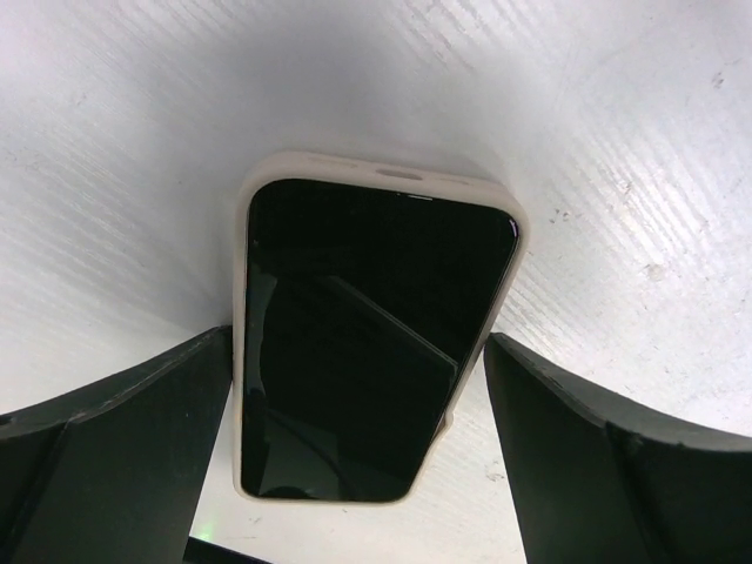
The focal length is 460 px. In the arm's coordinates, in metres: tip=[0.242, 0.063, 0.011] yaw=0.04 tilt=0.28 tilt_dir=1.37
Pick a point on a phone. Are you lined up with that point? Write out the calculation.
Phone: at (367, 364)
Spot straight below the gripper: (358, 340)
Gap right in the picture ≈ 0.003 m
Gap up in the picture ≈ -0.003 m
Picture right, in the arm's axes = (cos(yaw), sin(yaw)) = (cos(0.04), sin(0.04)) = (0.999, 0.040)
Picture up, in the arm's axes = (-sin(yaw), cos(yaw)) = (-0.040, 0.999)
Move = gap right · picture right + gap up · picture up = 0.003 · (0.999, 0.040) + (-0.003) · (-0.040, 0.999) = (0.003, -0.003) m
Goal = tip + move = (0.242, 0.063) + (0.003, -0.003) = (0.245, 0.060) m
Length of the move = √(0.003² + (-0.003)²) = 0.004 m
Lined up (within 0.02 m)? 0.004 < 0.02, so yes
